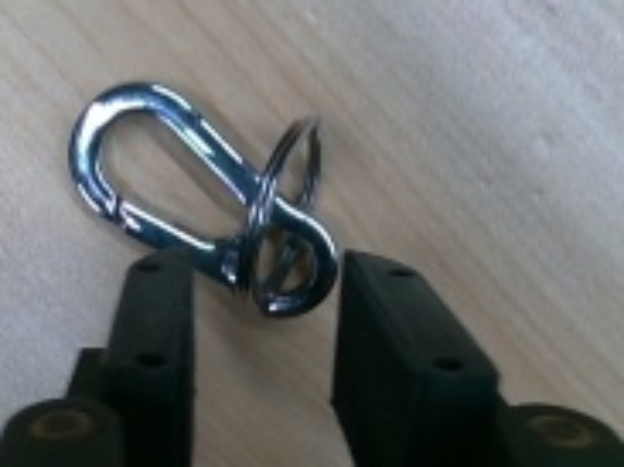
Tell me the distance between the camera and the silver carabiner clip @ column 168, row 189. (in mm)
Answer:
123 mm
Tell me: the spot at column 400, row 318 or the spot at column 104, row 308, which is nearer the camera?
Answer:
The spot at column 400, row 318
What is the distance between the camera and the spot at column 206, row 63? (in mm)
Answer:
122 mm
The spot at column 591, row 39 — depth? (in mm)
Answer:
131 mm
How far from the camera would you say the spot at column 209, row 407 is? (in mm)
Answer:
130 mm
What's the distance to the spot at column 172, row 196 from the camera position? (in mm)
Answer:
124 mm
